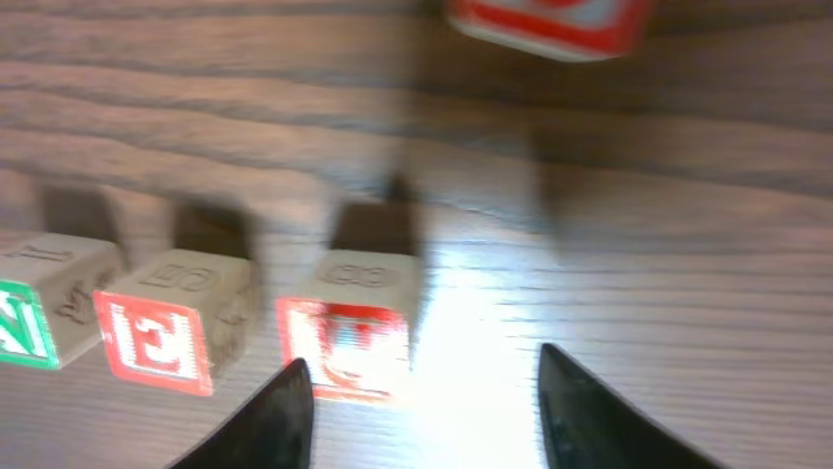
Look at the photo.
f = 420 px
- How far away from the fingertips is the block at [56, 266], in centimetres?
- 11.4cm
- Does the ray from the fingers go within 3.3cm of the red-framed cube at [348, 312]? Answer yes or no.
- Yes
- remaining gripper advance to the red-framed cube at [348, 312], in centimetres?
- 1.2cm
